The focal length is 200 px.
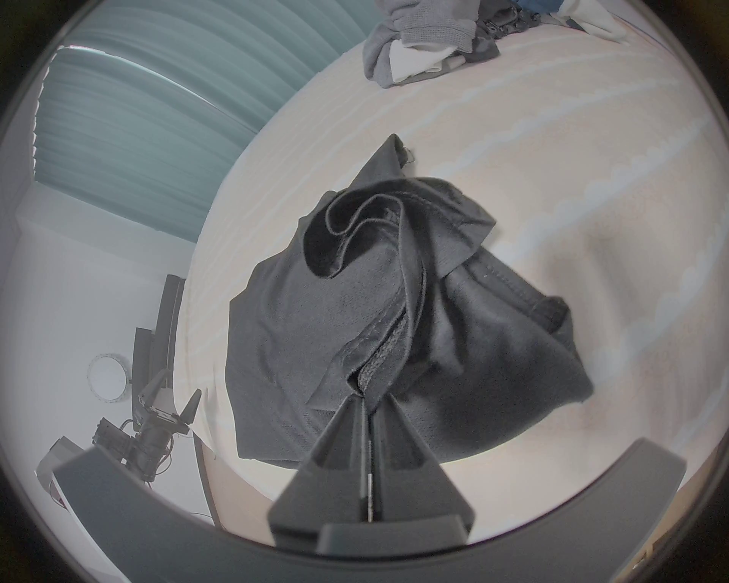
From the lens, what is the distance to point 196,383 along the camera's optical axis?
1.223ft

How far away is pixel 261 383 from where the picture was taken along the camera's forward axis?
16.4 centimetres

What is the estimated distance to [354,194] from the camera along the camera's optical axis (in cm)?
9.0

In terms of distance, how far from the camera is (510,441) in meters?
0.07

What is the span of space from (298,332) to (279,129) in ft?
2.43

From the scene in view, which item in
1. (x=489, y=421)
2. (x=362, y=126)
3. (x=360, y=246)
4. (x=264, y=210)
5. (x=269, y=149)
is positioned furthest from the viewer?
(x=269, y=149)

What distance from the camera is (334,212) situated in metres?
0.09

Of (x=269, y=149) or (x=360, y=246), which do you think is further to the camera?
(x=269, y=149)

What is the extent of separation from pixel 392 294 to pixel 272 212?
0.28 m

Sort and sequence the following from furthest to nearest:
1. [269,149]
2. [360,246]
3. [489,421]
1. [269,149]
2. [360,246]
3. [489,421]

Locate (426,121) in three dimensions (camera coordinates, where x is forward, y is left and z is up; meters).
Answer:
(0.148, -0.060, 0.165)

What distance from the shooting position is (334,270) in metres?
0.12

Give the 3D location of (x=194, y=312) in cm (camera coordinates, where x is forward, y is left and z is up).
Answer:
(50.6, 53.8, -6.4)

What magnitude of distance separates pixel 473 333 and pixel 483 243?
53 millimetres

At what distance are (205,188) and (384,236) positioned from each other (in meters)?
2.14

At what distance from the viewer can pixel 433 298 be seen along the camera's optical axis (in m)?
0.09

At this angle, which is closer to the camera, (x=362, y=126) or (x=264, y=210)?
(x=362, y=126)

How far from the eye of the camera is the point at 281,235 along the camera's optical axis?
0.800 feet

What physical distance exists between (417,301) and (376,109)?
0.885ft

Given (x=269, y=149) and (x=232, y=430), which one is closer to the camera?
(x=232, y=430)

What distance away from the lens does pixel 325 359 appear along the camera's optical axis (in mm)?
117

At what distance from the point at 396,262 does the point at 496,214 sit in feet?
0.23

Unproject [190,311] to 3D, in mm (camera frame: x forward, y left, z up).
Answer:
(549, 606, -69)
